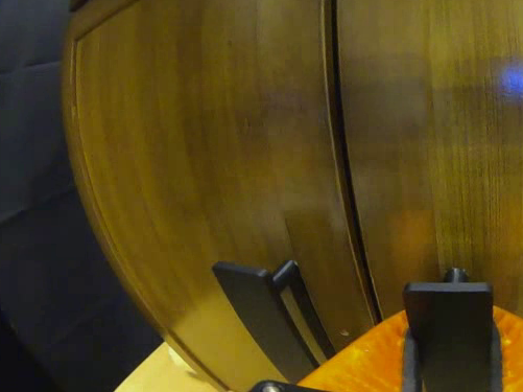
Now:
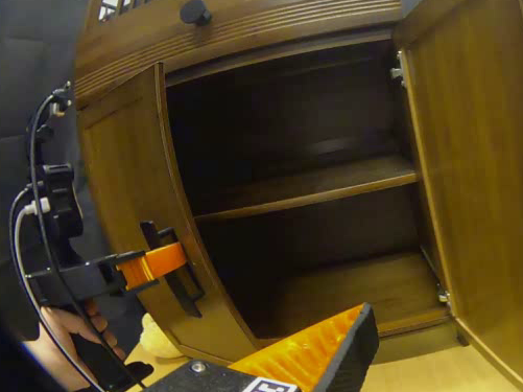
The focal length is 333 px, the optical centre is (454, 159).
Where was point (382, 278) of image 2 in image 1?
hidden
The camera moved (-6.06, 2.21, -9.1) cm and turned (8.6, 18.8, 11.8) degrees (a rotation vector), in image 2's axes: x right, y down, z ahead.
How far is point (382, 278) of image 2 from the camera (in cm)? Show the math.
Match in image 1: hidden, so can't triangulate
Estimated depth ~ 66.8 cm
